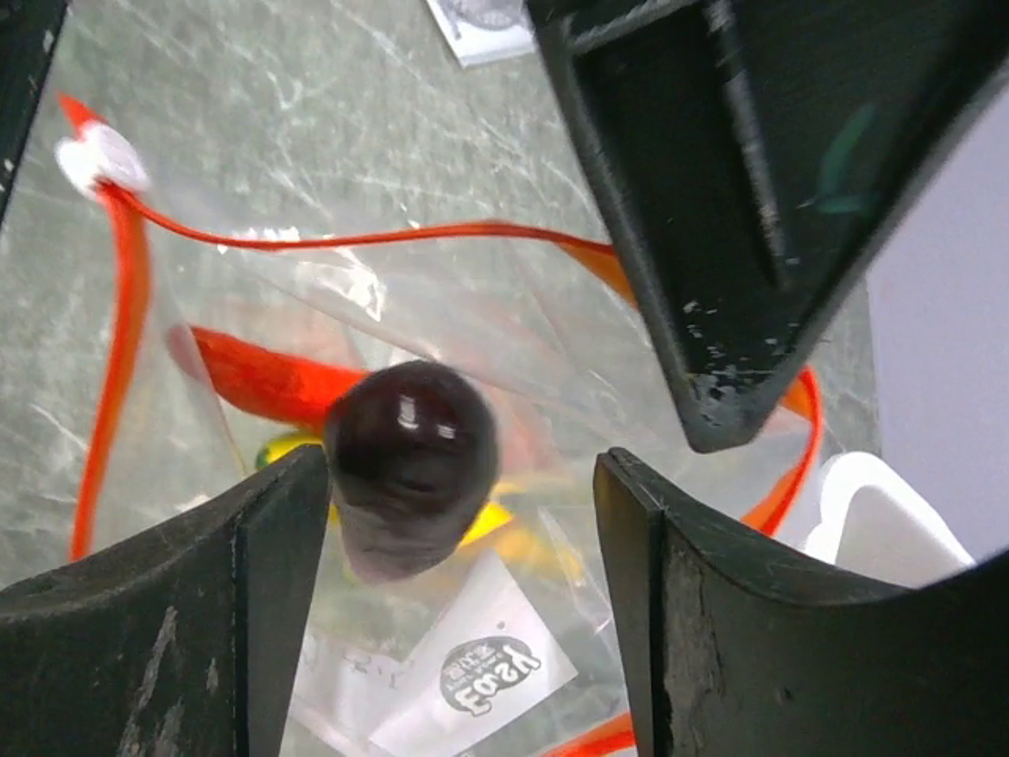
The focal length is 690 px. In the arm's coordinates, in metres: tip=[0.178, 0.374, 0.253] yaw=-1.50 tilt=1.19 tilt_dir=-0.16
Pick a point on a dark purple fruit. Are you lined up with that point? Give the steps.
Dark purple fruit: at (412, 432)
Going straight down, the gripper lands at: (423, 470)
Gap right in the image ≈ -0.003 m
Gap up in the image ≈ 0.009 m
Image right, in the arm's axes = (cos(yaw), sin(yaw)) = (cos(-1.50), sin(-1.50)) = (0.071, -0.997)
Image up, in the arm's axes = (-sin(yaw), cos(yaw)) = (0.997, 0.071)
Move = gap right × image right + gap up × image up = -0.003 × (0.071, -0.997) + 0.009 × (0.997, 0.071) = (0.009, 0.004) m
New position = tip + move = (0.178, 0.374) + (0.009, 0.004) = (0.187, 0.378) m
Length of the move = √(0.009² + 0.004²) = 0.010 m
Lined up (within 0.02 m)? 0.010 < 0.02, so yes
